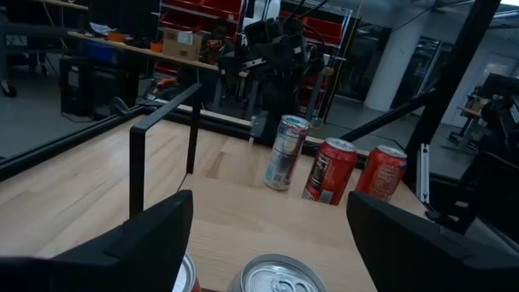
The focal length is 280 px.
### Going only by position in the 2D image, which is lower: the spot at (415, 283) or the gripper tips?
The spot at (415, 283).

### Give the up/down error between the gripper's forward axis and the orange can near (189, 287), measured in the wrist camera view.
Down: 6.4 centimetres.

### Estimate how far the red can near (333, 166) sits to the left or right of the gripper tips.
Right: 13.0 centimetres.

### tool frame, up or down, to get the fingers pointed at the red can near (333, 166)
Down.

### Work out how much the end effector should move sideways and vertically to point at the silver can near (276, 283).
Right: 0.8 centimetres, then down: 7.5 centimetres.

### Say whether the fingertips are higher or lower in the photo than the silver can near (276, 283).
Higher.

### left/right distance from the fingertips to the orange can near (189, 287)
Left: 4.2 centimetres.

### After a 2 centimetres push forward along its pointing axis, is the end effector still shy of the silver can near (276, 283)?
Yep.

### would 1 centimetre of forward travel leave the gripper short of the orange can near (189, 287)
Yep.

